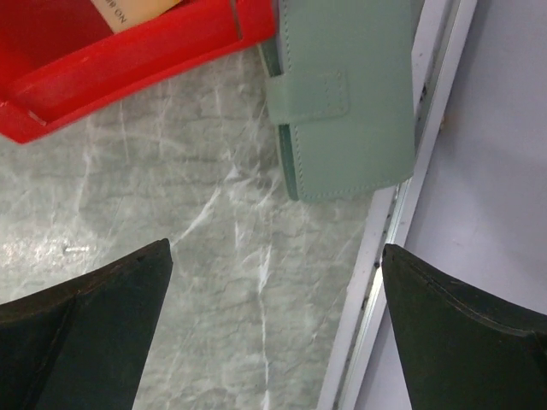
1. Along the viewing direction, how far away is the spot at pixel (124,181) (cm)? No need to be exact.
20 cm
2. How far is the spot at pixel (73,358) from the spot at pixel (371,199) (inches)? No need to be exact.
7 in
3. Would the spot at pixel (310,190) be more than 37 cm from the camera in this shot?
no
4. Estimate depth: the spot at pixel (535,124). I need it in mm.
178 mm
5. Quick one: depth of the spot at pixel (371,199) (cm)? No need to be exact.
23 cm
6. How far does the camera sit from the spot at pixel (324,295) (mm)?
242 mm
